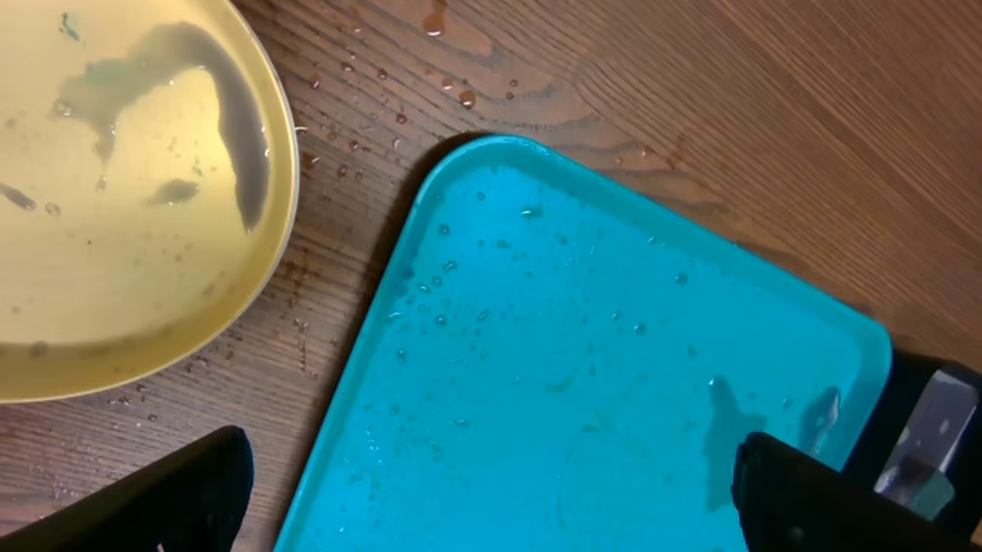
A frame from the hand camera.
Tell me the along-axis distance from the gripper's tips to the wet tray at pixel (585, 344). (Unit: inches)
Still 7.4 in.
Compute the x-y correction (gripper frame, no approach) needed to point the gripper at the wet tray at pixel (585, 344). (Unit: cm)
It's 5.7 cm to the right and 10.0 cm down in the gripper's frame.
